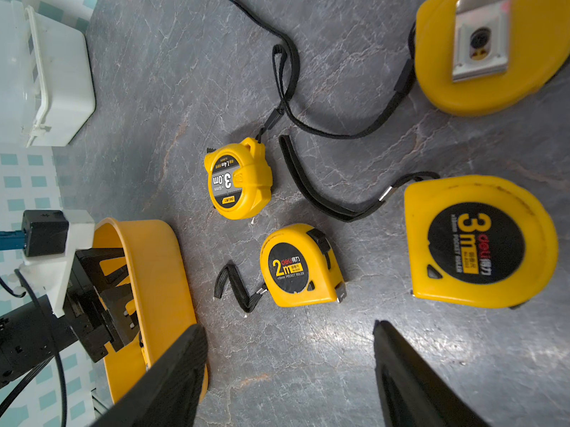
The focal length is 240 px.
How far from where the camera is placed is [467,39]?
0.330 ft

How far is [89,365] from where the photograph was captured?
2.310ft

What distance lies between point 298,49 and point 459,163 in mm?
132

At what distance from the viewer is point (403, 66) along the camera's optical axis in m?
0.14

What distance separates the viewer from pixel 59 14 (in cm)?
42.8

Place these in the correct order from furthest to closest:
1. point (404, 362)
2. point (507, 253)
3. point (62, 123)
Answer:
point (62, 123) > point (507, 253) > point (404, 362)

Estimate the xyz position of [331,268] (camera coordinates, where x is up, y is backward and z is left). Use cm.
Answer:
(-3.4, -16.2, -3.1)

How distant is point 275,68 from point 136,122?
0.27m

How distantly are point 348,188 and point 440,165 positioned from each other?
0.180 ft

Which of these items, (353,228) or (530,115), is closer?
(530,115)

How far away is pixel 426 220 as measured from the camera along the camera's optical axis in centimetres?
11.9

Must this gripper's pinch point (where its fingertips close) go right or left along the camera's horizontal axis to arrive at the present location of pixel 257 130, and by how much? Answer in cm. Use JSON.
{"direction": "left", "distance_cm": 2.6}

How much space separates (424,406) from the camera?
0.07 meters

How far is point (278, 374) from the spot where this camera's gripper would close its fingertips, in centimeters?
16.4

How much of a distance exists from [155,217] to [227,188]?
0.680 feet

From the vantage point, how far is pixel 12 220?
2.093 feet

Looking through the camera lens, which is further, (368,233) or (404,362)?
(368,233)

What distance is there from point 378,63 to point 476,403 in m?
0.19

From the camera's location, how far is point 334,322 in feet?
0.61

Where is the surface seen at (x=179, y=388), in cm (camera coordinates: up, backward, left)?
(-5.4, -8.2, 3.5)

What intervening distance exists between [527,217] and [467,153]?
4.4 centimetres

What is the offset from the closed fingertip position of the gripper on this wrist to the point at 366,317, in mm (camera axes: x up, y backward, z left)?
(-20, -73, -56)

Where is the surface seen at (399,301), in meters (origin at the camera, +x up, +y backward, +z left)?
(-0.052, -0.155, -0.074)

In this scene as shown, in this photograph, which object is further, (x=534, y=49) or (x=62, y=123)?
(x=62, y=123)

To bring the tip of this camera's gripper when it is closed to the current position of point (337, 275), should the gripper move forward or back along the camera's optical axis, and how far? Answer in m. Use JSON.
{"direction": "forward", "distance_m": 0.070}

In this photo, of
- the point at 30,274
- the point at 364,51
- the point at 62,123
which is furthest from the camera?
the point at 62,123

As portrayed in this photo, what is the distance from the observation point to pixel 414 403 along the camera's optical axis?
0.07 metres
